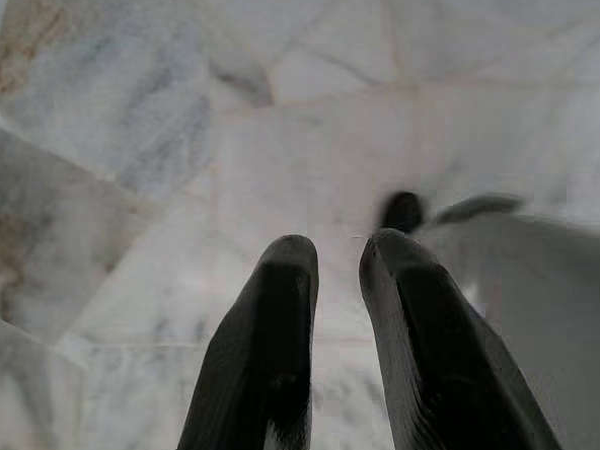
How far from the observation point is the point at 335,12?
637 mm

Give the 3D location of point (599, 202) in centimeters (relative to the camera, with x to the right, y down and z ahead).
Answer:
(45.2, -3.4, 60.7)

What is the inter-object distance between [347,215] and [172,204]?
0.979 feet

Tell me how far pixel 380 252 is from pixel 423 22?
0.643 metres

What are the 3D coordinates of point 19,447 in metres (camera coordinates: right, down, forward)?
(-0.544, 0.433, 0.816)

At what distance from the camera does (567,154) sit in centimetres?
60.6

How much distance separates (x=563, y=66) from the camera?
0.595 meters

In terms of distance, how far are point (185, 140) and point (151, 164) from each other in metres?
0.075

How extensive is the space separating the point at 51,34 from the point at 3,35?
9.0cm

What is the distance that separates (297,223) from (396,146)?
0.201 m

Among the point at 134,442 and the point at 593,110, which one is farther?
the point at 134,442

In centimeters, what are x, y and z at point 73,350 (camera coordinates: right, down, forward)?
(-42.0, 23.2, 77.2)

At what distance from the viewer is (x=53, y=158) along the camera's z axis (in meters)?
0.738

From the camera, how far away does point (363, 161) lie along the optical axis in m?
0.652

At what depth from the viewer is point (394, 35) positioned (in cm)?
62.7

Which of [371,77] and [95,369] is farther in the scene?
[95,369]

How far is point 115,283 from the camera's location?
29.32 inches

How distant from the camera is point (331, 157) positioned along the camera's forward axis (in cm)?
65.9

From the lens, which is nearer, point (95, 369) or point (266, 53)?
point (266, 53)

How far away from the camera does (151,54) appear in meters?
0.689

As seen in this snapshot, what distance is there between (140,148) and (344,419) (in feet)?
1.888
